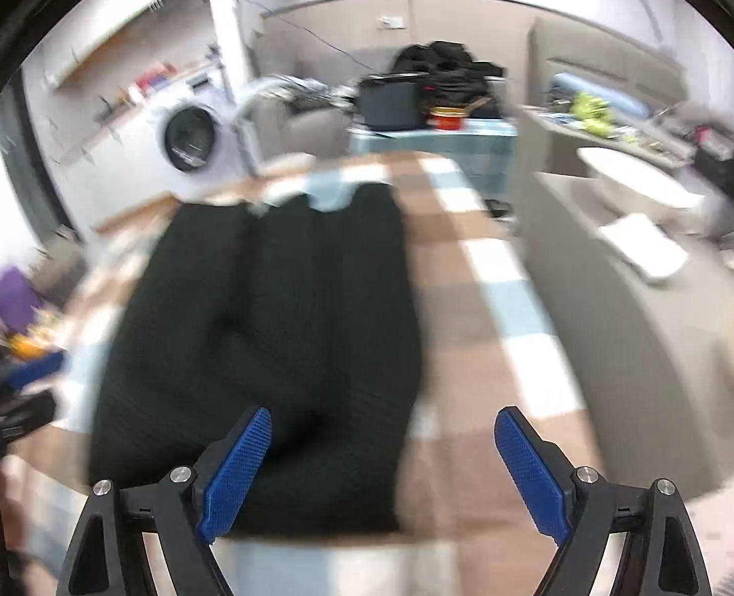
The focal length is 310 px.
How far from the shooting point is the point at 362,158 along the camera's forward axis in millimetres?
563

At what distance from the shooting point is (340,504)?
0.485 ft

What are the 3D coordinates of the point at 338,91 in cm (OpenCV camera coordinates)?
(-18.3, -123.8, 155.1)

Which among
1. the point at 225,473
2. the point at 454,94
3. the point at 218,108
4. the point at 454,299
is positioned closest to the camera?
the point at 225,473

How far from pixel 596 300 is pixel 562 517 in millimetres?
252

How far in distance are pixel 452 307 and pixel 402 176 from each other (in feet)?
0.971

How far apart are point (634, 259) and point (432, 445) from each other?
0.743 feet

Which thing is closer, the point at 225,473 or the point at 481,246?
the point at 225,473

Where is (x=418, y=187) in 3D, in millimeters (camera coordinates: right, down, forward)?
(75, -165, 438)

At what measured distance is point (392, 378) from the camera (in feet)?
0.664

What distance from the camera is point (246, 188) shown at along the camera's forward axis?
548 millimetres

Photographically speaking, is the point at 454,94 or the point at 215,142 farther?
the point at 215,142

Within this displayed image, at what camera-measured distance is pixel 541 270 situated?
34.5 cm

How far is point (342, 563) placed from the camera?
0.431 feet

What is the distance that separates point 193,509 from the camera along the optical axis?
0.060 meters

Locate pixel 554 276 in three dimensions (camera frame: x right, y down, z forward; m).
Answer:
(0.216, -0.029, 0.313)

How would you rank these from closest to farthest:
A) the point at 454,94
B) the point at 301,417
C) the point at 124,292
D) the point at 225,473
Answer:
the point at 225,473 < the point at 301,417 < the point at 124,292 < the point at 454,94

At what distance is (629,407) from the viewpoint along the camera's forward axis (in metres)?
0.178

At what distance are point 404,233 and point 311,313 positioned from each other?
134 millimetres

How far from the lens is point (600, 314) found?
225 millimetres

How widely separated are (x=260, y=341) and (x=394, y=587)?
0.646 feet

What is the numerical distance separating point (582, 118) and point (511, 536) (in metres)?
0.958

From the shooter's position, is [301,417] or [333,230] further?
[333,230]
